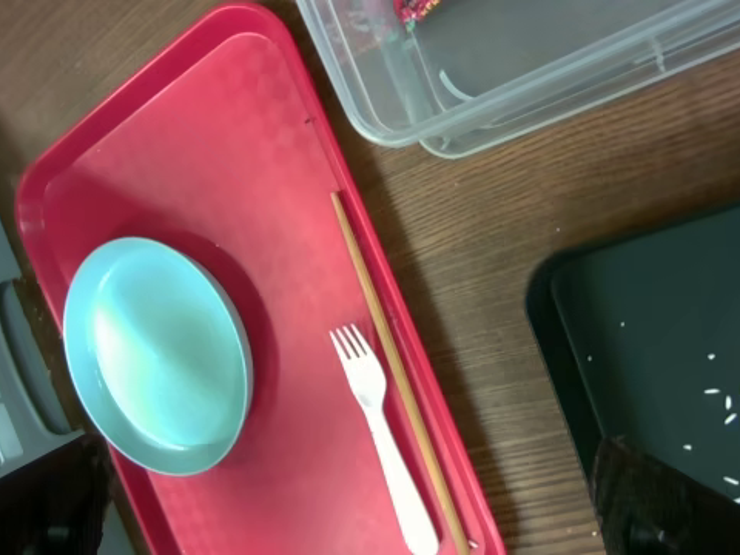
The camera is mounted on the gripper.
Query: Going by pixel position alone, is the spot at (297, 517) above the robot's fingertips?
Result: No
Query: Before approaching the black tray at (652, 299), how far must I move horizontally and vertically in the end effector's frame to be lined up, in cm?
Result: Right by 14.8 cm, then down by 4.2 cm
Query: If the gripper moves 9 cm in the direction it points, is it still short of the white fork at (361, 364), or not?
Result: Yes
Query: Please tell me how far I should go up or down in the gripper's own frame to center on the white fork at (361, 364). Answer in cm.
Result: Down by 11.0 cm
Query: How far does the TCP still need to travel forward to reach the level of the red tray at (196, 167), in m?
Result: 0.279 m
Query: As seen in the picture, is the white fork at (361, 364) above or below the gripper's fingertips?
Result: Above
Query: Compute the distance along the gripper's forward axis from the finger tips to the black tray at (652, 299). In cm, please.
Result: 14.8 cm
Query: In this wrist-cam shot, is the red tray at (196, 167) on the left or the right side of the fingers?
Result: Left
